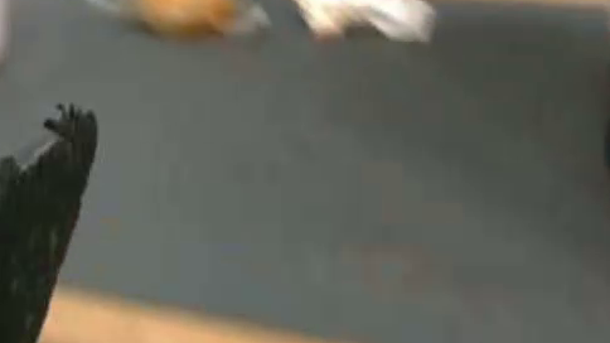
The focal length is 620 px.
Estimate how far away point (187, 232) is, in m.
0.274
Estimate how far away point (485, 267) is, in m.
0.252
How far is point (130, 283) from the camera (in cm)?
24.9
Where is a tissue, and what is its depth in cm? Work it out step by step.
Location: (363, 9)
Endpoints: (298, 6), (435, 15)
Size in the image = √((435 − 298)² + (15 − 6)²) = 137 px
Physical size ≈ 10.8 cm
Depth = focal length × physical size ÷ size in the image = 620 × 10.8 ÷ 137 = 48.9 cm
